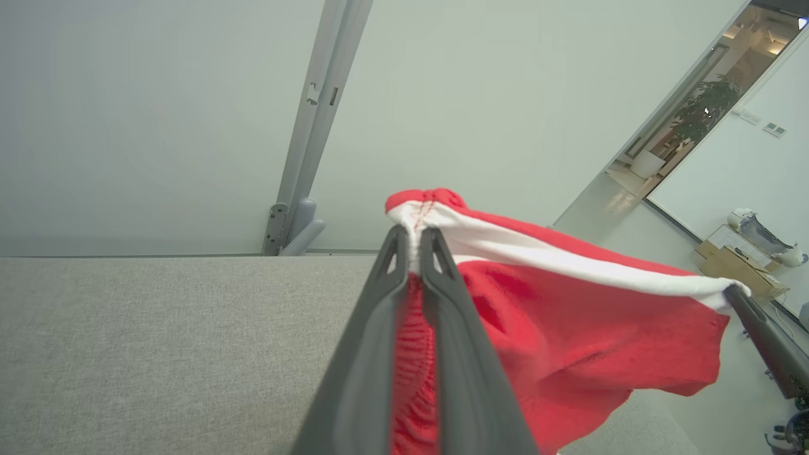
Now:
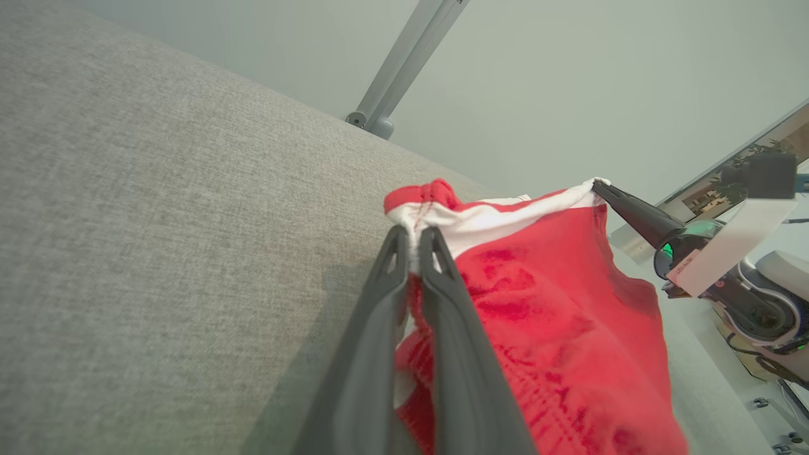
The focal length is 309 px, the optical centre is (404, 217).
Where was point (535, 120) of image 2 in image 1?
[436, 164]
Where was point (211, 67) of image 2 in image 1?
[117, 289]
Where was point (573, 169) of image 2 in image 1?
[491, 188]
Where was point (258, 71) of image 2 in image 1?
[183, 202]
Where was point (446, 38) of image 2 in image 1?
[331, 133]
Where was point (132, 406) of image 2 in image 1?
out of view
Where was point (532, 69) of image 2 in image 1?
[415, 131]
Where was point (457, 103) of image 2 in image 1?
[362, 172]
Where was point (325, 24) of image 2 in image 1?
[225, 156]
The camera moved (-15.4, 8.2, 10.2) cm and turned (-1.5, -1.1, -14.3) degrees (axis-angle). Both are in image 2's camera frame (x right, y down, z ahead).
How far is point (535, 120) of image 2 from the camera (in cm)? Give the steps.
Match in image 1: (436, 164)
Lens distortion: small
Corrected for the turn = (436, 164) rotated by (1.5, 1.1, 14.3) degrees = (455, 166)
Disparity in x = 455 − 535 = -80 px
Pixels from centre = 455 − 404 = 51 px
Depth = (focal length × move right − pixels from centre × move ahead) / disparity = (309 × (-15.4) − 51 × 10.2) / (-80) = (-4758.6 − 520.2) / (-80) = -5278.8 / (-80) = 66.0 cm
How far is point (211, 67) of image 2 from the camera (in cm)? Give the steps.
Match in image 1: (117, 289)
Lens distortion: too large to triangulate
Estimated depth ≈ 18.1 cm
